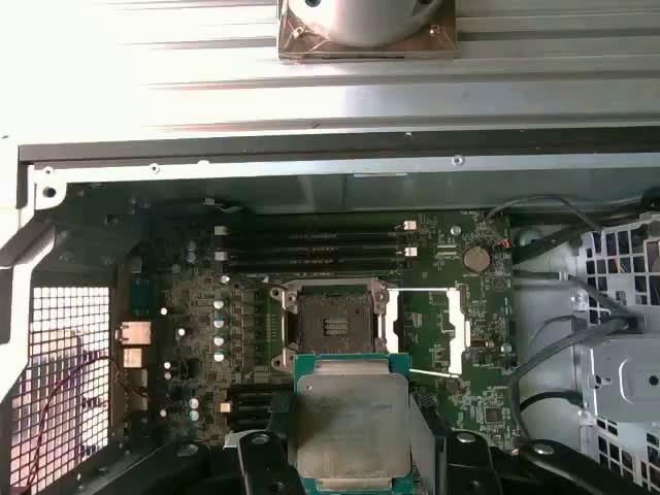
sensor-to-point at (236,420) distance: 0.317 m.
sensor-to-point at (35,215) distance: 0.190 m.
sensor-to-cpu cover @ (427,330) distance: 0.325 m.
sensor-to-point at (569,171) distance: 0.234 m.
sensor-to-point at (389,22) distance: 0.334 m.
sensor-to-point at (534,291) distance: 0.340 m.
